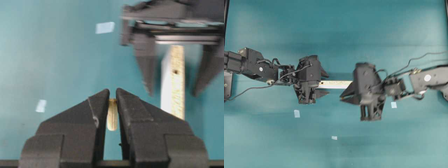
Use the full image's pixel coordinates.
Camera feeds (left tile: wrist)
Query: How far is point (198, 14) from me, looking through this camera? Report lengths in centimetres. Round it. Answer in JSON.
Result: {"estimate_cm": 21}
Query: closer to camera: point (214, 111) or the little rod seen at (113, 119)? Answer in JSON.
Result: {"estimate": "little rod seen at (113, 119)"}
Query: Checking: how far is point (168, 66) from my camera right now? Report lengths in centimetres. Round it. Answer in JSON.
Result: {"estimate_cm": 29}
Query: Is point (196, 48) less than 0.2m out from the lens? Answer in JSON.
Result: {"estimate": false}
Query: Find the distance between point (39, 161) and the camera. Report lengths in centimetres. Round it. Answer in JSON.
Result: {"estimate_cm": 8}
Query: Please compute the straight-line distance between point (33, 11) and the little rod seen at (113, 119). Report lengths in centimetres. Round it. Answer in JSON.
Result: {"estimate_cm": 29}
